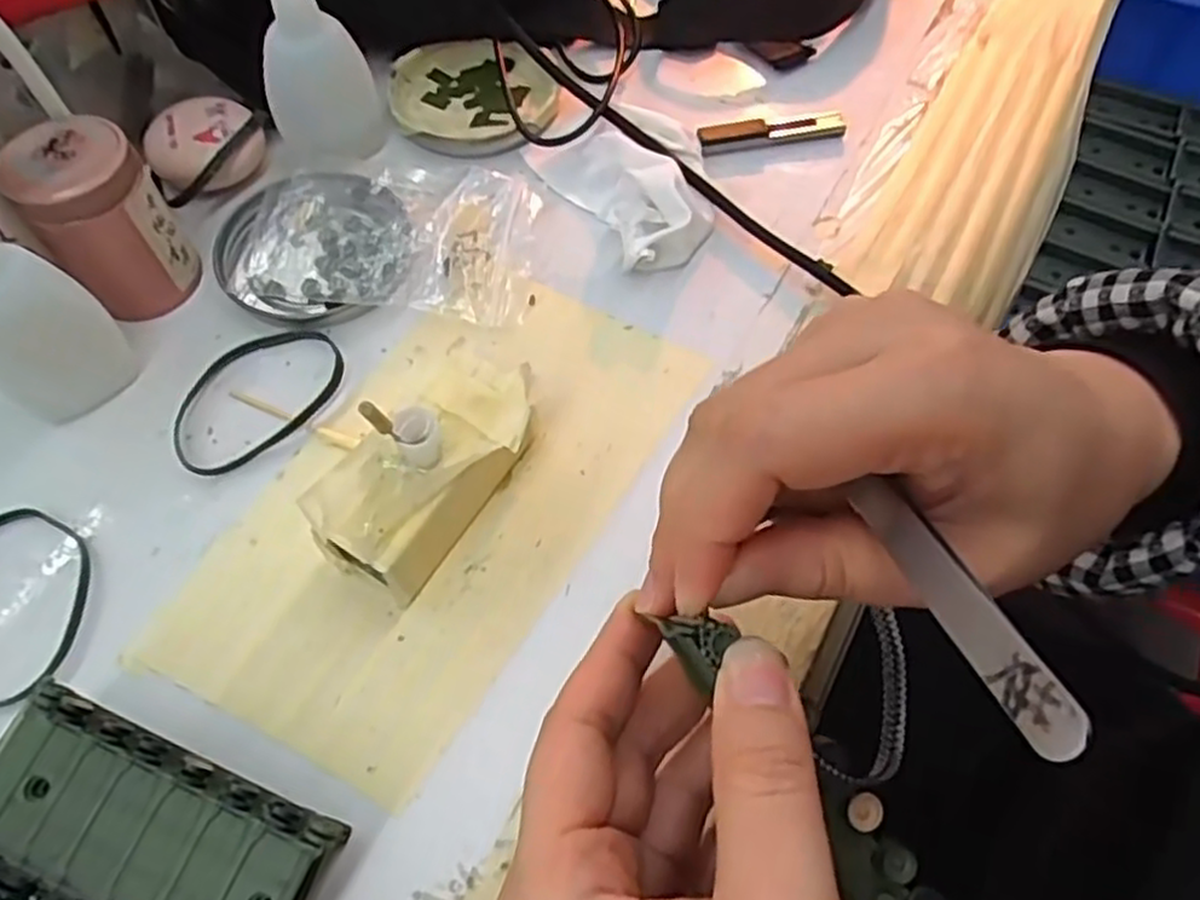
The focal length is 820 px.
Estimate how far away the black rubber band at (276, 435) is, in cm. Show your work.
Edge pixels: (173, 448), (337, 344)
Real size: about 7.4 cm
Size in the image = sqrt((337 - 173)^2 + (448 - 344)^2) = 194 px
Distance from the camera = focal length * real size / size in the image = 820 * 7.4 / 194 = 31.3 cm
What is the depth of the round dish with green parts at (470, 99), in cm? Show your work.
Edge pixels: (387, 98), (558, 98)
Real size: about 8.1 cm
Size in the image = 558 - 387 = 171 px
Distance from the camera = focal length * real size / size in the image = 820 * 8.1 / 171 = 38.8 cm
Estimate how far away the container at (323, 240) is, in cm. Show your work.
Edge pixels: (213, 252), (410, 253)
Real size: about 8.2 cm
Size in the image = sqrt((410 - 213)^2 + (253 - 252)^2) = 197 px
Distance from the camera = focal length * real size / size in the image = 820 * 8.2 / 197 = 34.1 cm
